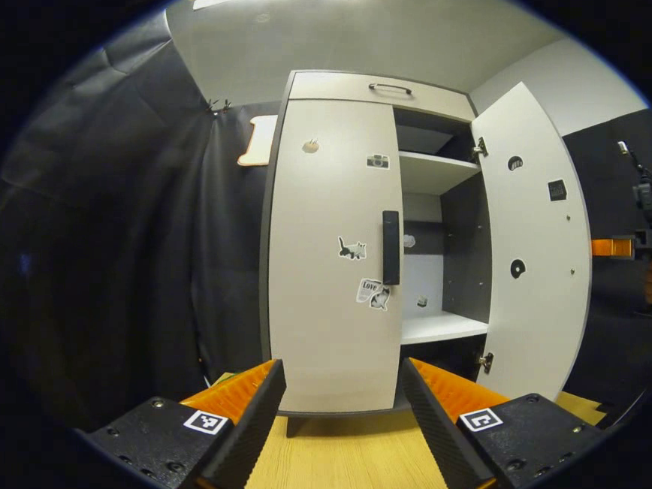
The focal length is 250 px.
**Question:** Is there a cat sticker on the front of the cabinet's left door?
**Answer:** Yes, there is a cat sticker on the left door.

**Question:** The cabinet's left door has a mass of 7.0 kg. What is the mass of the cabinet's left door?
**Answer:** The cabinet's left door has a mass of 7.0 kg.

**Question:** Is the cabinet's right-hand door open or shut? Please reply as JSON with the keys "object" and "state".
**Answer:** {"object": "right cabinet door", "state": "open"}

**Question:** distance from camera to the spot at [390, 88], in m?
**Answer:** The distance from the camera to the spot at [390, 88] is 0.482 m.

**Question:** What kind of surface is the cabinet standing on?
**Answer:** The cabinet stands on a light, yellowish surface that looks like wood.

